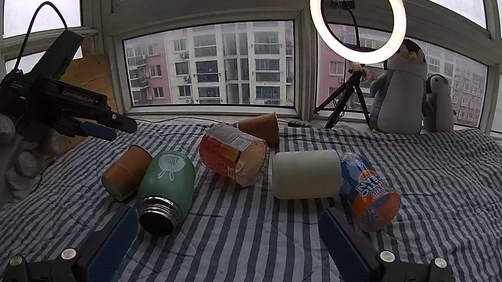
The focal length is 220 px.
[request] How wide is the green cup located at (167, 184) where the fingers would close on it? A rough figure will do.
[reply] Just about 3 in.
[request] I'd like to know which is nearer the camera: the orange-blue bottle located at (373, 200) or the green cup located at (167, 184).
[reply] the orange-blue bottle
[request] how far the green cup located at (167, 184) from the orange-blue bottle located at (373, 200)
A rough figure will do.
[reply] Estimated: 10 in.
